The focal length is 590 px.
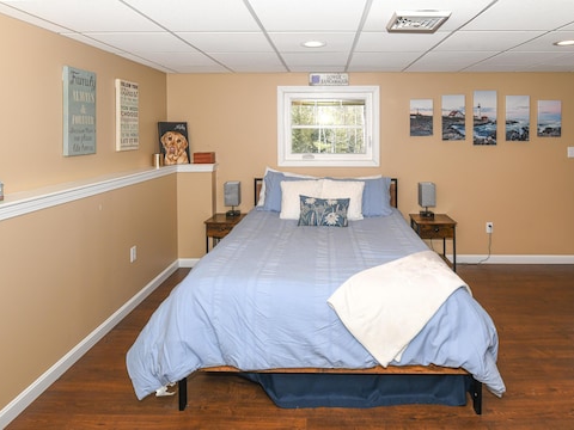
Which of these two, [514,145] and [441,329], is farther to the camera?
[514,145]

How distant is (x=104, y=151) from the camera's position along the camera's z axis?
450cm

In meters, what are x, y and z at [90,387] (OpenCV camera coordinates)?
(-1.11, 0.98, 3.35)

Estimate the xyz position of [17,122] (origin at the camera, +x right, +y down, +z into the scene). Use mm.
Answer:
(-1474, -507, 3254)

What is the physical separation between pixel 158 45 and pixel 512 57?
2.92 meters

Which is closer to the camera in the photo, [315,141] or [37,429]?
[37,429]

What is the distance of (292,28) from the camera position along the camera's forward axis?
145 inches

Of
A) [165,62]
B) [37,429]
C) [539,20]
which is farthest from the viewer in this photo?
[165,62]

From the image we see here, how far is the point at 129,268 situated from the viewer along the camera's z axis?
188 inches

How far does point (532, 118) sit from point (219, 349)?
181 inches

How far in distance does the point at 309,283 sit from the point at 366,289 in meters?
0.30

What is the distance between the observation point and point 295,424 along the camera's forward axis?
114 inches

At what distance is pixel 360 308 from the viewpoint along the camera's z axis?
292 centimetres

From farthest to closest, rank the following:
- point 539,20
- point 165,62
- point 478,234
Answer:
point 478,234 > point 165,62 > point 539,20

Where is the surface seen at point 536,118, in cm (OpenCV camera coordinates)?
(263, -102, 611)

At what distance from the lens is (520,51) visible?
181 inches

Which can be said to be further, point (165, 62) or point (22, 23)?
point (165, 62)

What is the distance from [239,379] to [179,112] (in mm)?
3564

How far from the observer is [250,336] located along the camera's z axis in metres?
2.99

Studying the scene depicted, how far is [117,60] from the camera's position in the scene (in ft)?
15.4

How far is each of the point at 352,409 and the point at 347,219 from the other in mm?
2285

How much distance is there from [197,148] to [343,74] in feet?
5.66

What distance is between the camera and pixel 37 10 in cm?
306
